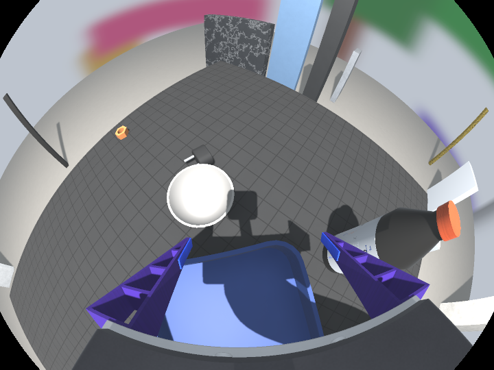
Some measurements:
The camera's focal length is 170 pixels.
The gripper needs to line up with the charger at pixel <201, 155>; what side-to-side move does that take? left by 7.4 cm
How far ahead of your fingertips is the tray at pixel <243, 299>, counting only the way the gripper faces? 4.2 cm
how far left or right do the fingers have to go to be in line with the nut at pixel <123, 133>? left by 25.8 cm
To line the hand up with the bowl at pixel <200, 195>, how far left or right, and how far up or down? left by 7.4 cm and up by 0.1 cm
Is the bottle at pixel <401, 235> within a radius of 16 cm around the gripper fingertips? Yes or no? yes
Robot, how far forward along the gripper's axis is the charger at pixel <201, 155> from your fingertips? 14.5 cm
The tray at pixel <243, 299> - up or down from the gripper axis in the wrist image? down
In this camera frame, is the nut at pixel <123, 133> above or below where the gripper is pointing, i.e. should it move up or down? up
